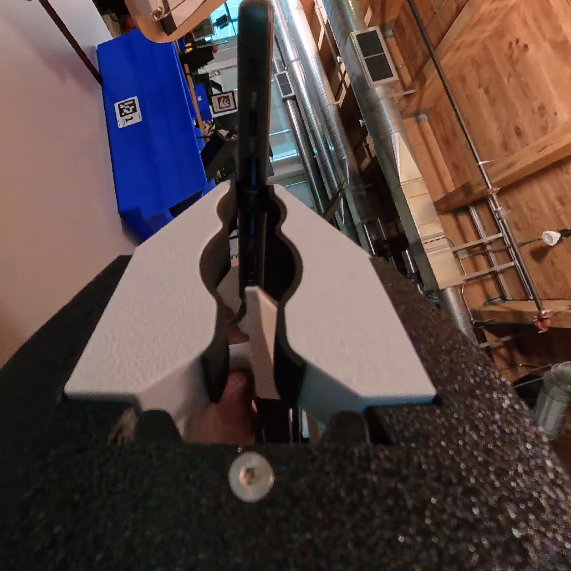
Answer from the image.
> Tell me the distance from the viewpoint to the blue bin seen at 152,129. Report lengths in metres. Return JSON.
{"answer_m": 0.39}
> how far is it the spot at pixel 525,139 to the spot at pixel 497,33
Report lengths in metres. Return JSON.
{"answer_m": 0.95}
> The hub seen at 254,96 and the blue bin seen at 152,129: distance (metres)? Return JSON.
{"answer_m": 0.34}
> Tell which is farther away: the spot at pixel 222,360 or the hub seen at 254,96. Return JSON.
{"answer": "hub seen at 254,96"}
> Tell me how far into the scene the spot at pixel 455,50 sits, measured from the camera. Report lengths in metres. Return JSON.
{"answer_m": 3.19}
> Camera-to-spot at pixel 495,33 range (metres)? Return JSON.
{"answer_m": 3.06}
> Check if the spot at pixel 410,285 is closer to camera than the spot at pixel 497,33. Return JSON.
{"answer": true}
